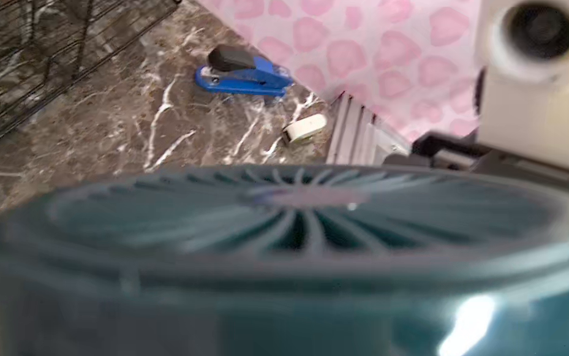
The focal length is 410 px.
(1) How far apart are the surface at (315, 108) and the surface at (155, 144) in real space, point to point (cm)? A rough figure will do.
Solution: The direct distance between the surface at (315, 108) and the surface at (155, 144) works out to 29 centimeters.
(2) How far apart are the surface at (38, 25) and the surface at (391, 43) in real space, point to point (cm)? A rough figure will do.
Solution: The direct distance between the surface at (38, 25) and the surface at (391, 43) works out to 50 centimeters.
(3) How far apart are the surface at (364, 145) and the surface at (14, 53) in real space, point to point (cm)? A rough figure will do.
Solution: The direct distance between the surface at (364, 145) and the surface at (14, 53) works out to 51 centimeters.
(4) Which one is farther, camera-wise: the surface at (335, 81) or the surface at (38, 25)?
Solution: Looking at the surface at (335, 81) and the surface at (38, 25), the one further back is the surface at (335, 81).
